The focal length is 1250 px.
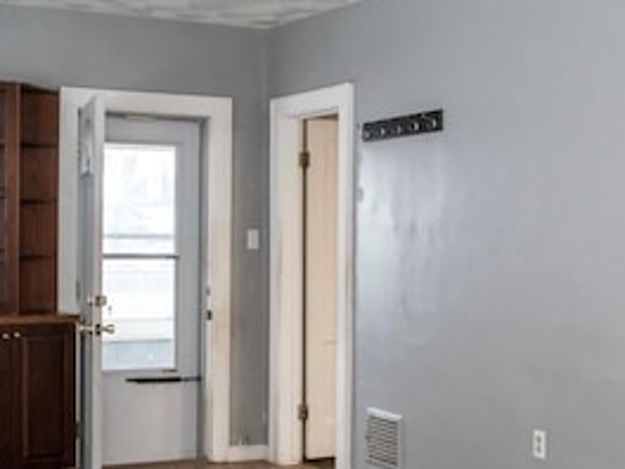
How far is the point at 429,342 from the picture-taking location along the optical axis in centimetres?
570

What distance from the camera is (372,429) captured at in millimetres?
6104

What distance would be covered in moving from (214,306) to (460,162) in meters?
2.19

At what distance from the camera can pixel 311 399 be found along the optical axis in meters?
7.14

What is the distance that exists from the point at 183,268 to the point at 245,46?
4.35 feet

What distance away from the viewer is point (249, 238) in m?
7.26

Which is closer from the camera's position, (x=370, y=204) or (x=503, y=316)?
(x=503, y=316)

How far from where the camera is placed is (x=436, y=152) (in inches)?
223

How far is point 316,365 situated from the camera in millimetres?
7134

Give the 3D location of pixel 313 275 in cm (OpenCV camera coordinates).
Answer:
(1, 24, 715)

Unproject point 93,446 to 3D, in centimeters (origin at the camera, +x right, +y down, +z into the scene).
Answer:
(-105, 102, 597)

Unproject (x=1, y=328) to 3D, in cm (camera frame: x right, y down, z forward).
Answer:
(-154, 47, 619)

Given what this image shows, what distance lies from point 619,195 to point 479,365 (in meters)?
1.13

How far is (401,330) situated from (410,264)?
328 millimetres

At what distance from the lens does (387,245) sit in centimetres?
601

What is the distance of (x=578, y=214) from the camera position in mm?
4786

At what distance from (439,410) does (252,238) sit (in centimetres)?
203

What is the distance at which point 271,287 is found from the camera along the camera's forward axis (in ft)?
23.4

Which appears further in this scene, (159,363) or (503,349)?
(159,363)

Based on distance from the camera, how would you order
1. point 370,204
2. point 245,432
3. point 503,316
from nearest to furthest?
1. point 503,316
2. point 370,204
3. point 245,432

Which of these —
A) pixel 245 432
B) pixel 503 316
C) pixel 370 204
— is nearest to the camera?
pixel 503 316

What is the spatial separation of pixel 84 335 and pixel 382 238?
1.54 m

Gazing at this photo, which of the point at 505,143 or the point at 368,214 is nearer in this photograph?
the point at 505,143
